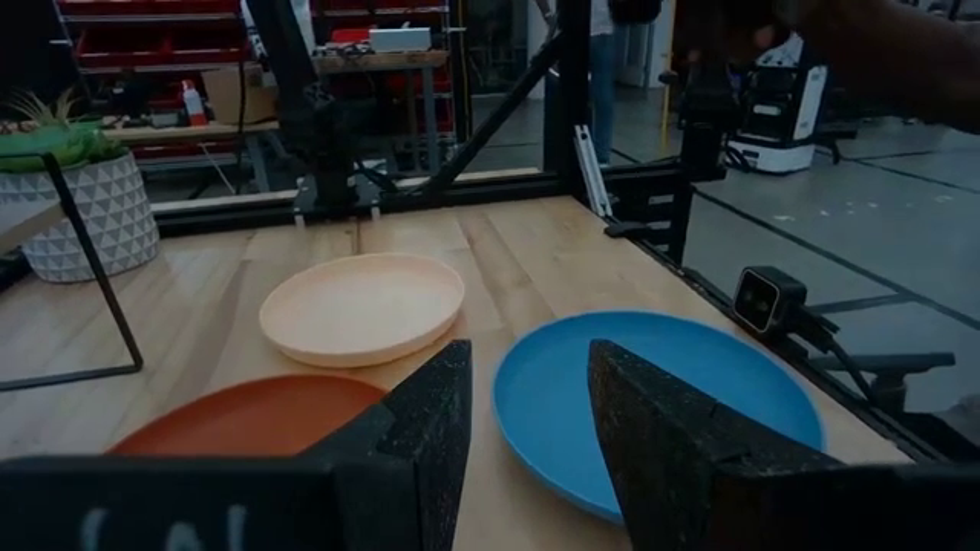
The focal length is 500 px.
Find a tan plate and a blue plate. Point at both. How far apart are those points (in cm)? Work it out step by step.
Tan plate: pixel (362, 308), depth ≈ 48.6 cm
Blue plate: pixel (542, 406), depth ≈ 34.0 cm
Offset in the image plane ≈ 17.3 cm
Depth offset = 48.6 - 34.0 = 14.6 cm
Straight-line distance = √(offset in the image plane² + depth offset²) = √(17.3² + 14.6²) = 22.6 cm
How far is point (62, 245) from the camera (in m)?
0.531
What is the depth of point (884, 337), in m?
1.848
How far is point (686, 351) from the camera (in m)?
0.380
